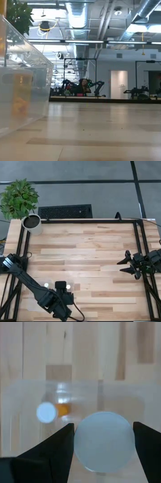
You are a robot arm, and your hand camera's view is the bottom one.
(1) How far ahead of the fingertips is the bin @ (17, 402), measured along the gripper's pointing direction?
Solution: 14.4 centimeters
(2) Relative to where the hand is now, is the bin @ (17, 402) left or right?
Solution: left
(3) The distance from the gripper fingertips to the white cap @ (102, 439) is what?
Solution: 0.9 centimeters
